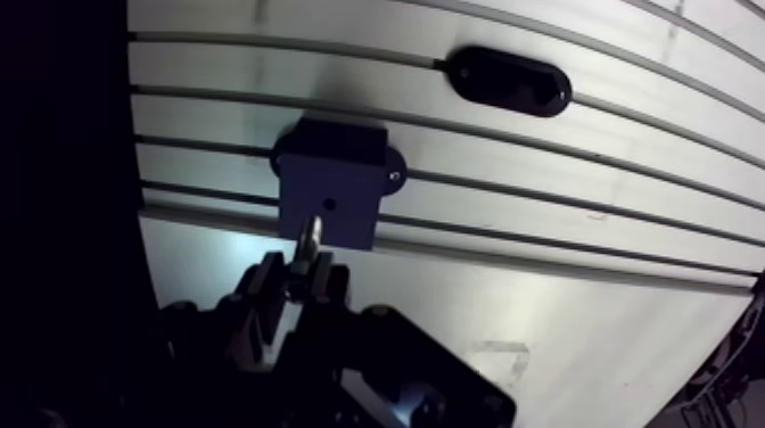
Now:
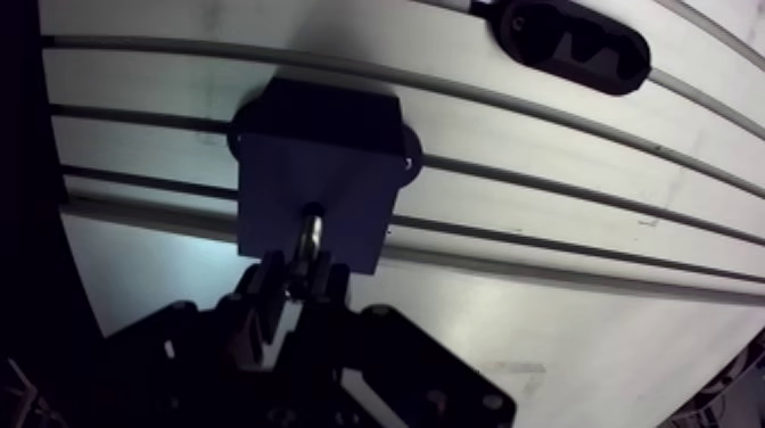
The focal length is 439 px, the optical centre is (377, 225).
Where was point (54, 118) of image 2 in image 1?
[137, 145]
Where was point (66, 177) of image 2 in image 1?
[144, 189]
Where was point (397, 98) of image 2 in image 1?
[386, 130]
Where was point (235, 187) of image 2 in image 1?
[276, 196]
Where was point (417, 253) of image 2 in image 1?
[410, 245]
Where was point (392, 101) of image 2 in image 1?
[382, 132]
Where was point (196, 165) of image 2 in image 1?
[246, 180]
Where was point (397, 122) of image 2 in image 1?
[383, 145]
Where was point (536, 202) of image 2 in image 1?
[498, 202]
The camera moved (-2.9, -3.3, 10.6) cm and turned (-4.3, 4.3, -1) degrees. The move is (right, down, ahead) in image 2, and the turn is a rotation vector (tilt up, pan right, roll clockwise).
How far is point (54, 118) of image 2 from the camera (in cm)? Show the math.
In image 1: (137, 145)
Lens distortion: too large to triangulate
Depth ≈ 23.7 cm
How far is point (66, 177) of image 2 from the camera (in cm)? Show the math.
In image 1: (144, 189)
Lens distortion: too large to triangulate
Depth ≈ 26.8 cm
